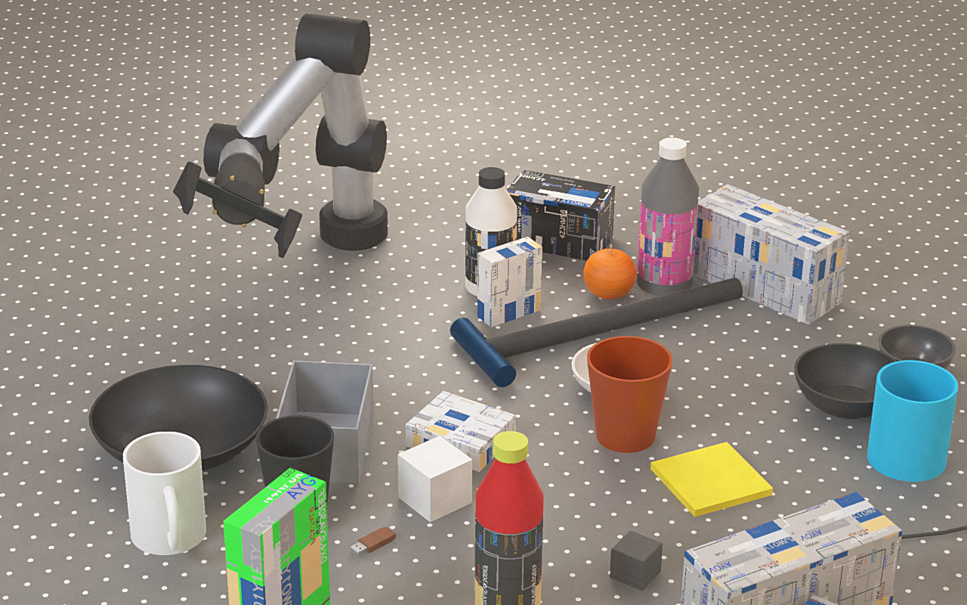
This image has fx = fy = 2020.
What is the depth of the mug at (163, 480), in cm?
192.1
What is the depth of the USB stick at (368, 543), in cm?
197.5
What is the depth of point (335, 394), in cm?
209.9
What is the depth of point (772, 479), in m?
2.021
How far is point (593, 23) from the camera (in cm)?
303.2
